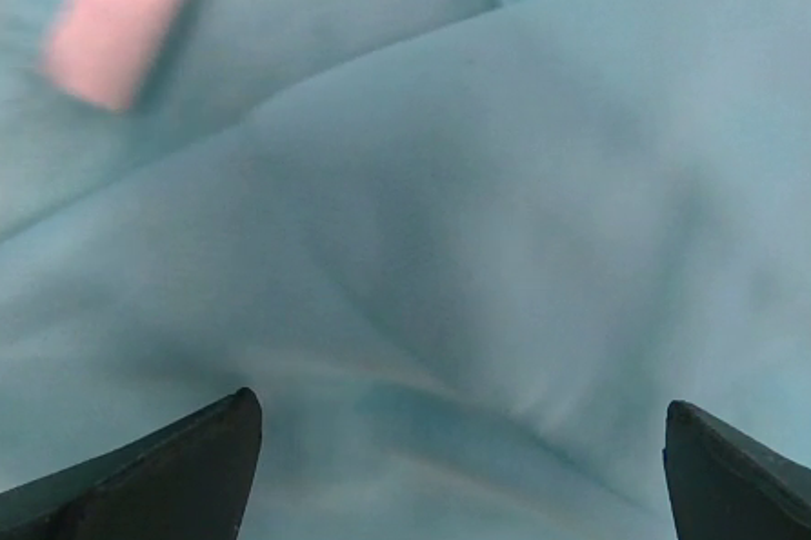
Question: Seen from the wrist camera, if a straight sideways move brings the gripper against the white tag at pixel (117, 15), which side of the white tag at pixel (117, 15), left or right, stays untouched?
Answer: Left.

Question: If the photo were mistakenly rotated 180 degrees and then flipped left-to-right, which side of centre would the white tag at pixel (117, 15) be on, right or left?
Answer: Left.

